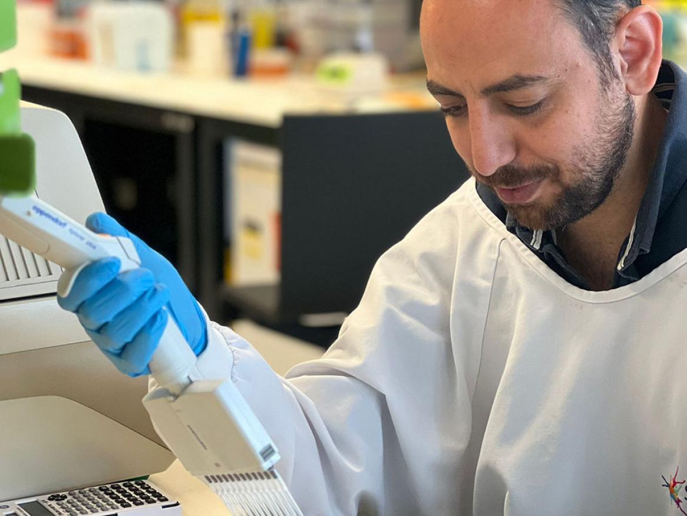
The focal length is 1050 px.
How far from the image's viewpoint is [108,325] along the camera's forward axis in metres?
0.85

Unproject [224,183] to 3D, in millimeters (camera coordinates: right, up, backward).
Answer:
(-328, 204, -2879)

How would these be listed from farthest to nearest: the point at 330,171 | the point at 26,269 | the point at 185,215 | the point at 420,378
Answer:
1. the point at 185,215
2. the point at 330,171
3. the point at 420,378
4. the point at 26,269

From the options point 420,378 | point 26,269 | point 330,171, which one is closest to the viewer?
point 26,269

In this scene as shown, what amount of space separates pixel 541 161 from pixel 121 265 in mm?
463

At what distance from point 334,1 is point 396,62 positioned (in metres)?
0.28

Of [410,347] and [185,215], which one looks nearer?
[410,347]

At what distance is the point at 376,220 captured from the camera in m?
2.27

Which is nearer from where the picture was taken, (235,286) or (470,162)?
(470,162)

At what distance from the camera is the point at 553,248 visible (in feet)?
3.81

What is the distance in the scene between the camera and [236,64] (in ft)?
10.7

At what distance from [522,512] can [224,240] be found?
1906 millimetres

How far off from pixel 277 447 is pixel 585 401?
0.33 m

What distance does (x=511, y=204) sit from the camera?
1121 millimetres

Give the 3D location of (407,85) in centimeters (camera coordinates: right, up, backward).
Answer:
(19, 50, -307)

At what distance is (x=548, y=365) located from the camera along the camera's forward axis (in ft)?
3.73

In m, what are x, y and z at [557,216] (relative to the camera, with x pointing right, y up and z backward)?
(0.23, 0.04, -1.11)

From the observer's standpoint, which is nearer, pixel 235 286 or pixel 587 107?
pixel 587 107

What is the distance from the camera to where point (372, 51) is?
3264 mm

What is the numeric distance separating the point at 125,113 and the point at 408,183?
3.52 feet

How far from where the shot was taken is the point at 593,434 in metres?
1.11

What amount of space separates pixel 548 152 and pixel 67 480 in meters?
0.58

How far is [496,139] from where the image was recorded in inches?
41.6
